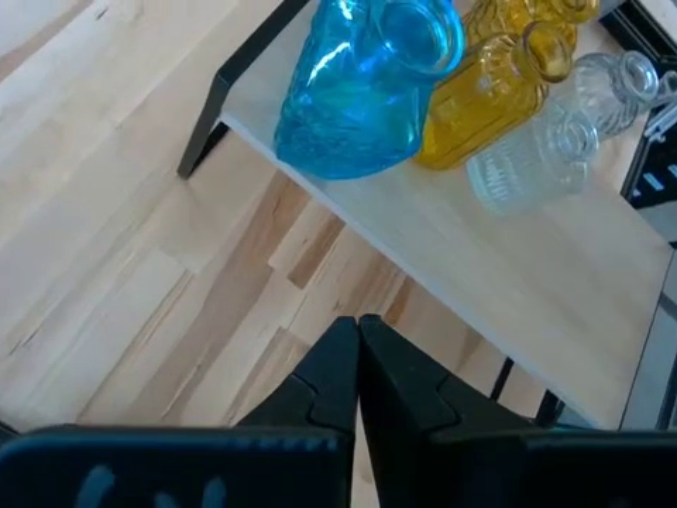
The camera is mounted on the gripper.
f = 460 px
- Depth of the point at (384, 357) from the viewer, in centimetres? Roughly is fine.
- Around 8 cm
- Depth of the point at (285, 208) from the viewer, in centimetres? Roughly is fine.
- Around 45 cm
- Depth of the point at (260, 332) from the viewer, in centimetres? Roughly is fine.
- Around 42 cm
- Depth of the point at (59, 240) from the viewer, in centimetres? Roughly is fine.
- Around 36 cm
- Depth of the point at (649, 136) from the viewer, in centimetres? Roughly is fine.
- Around 72 cm
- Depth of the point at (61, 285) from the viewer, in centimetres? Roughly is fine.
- Around 36 cm
